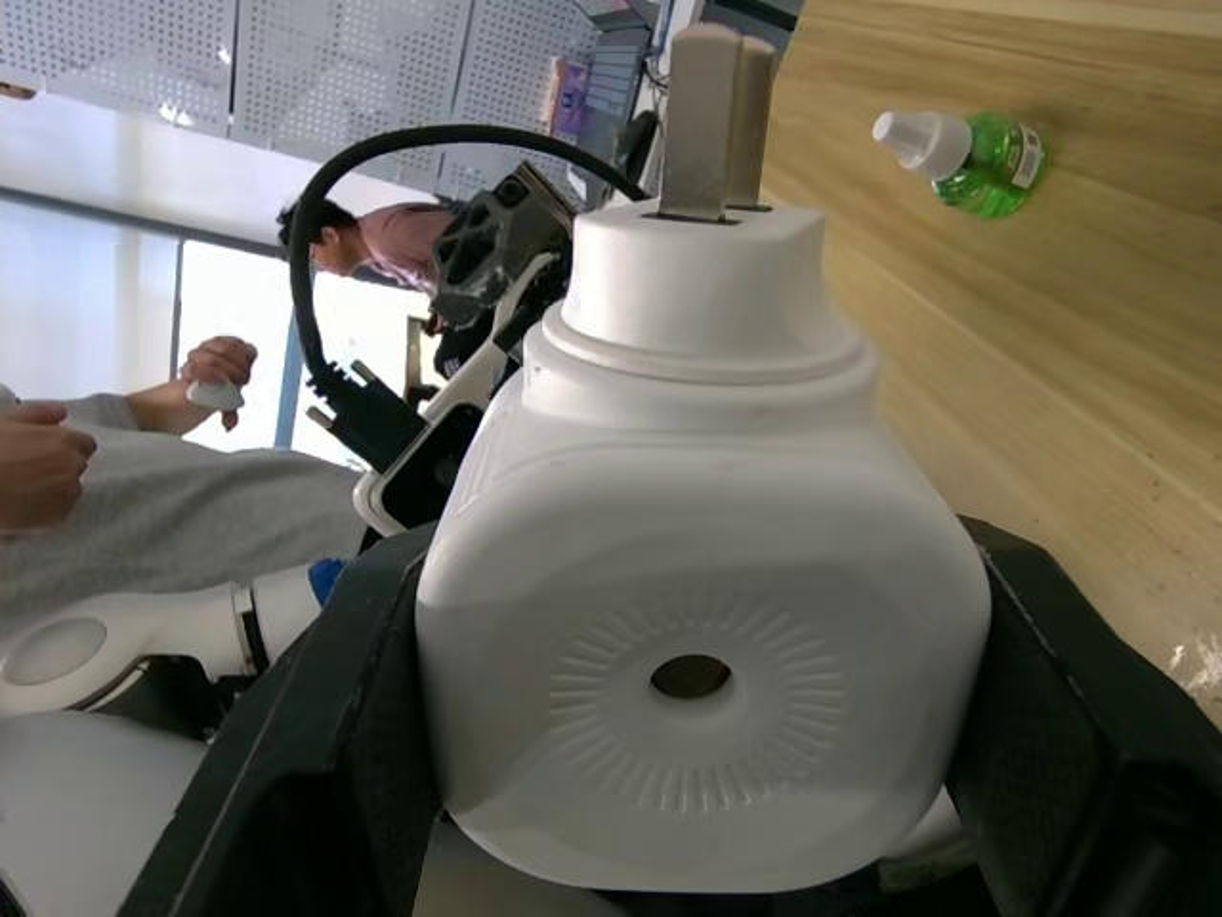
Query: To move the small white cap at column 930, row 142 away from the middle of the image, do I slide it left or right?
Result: Right
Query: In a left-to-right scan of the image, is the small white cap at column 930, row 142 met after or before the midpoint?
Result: After
